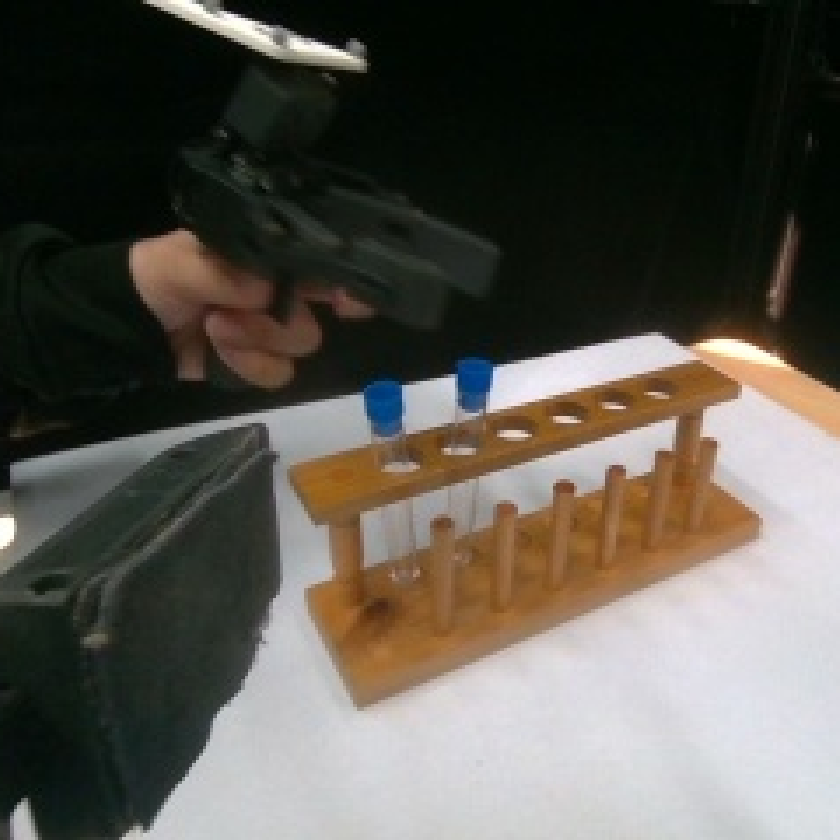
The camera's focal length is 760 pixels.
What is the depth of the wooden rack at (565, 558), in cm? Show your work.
Real size ≈ 20.9 cm
Edge pixels: (308, 590), (710, 484)
Size in the image = √((710 - 308)² + (590 - 484)²) = 416 px
Depth = focal length · real size / size in the image = 760 · 20.9 / 416 = 38.2 cm
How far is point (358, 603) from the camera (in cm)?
35.3
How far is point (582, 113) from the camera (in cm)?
132.1
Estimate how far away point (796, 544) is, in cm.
43.2
